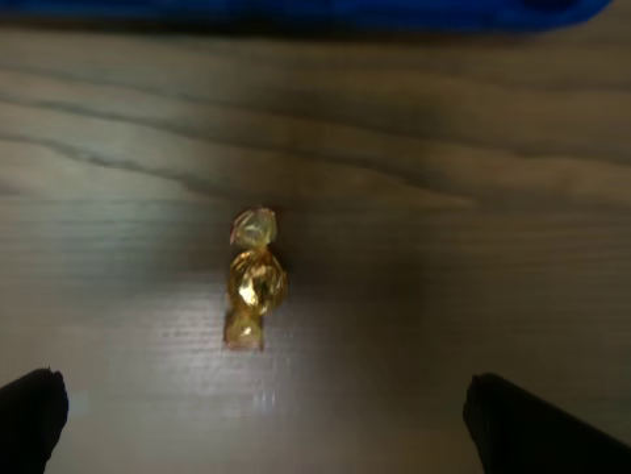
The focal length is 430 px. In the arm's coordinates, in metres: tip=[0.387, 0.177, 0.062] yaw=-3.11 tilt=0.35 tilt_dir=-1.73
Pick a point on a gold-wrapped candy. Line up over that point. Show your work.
Gold-wrapped candy: pixel (255, 279)
Going straight down, the gripper lands at: (261, 299)
Error right in the picture ≈ -0.003 m
Error up in the picture ≈ 0.007 m
Picture right, in the arm's axes = (cos(yaw), sin(yaw)) = (cos(-3.11), sin(-3.11)) = (-1.000, -0.032)
Picture up, in the arm's axes = (-sin(yaw), cos(yaw)) = (0.032, -1.000)
Move = error right × picture right + error up × picture up = -0.003 × (-1.000, -0.032) + 0.007 × (0.032, -1.000) = (0.003, -0.007) m
New position = tip + move = (0.387, 0.177) + (0.003, -0.007) = (0.390, 0.170) m
Distance to move = √(0.003² + (-0.007)²) = 0.008 m
Lined up to begin with (within 0.02 m)? 0.008 < 0.02, so yes
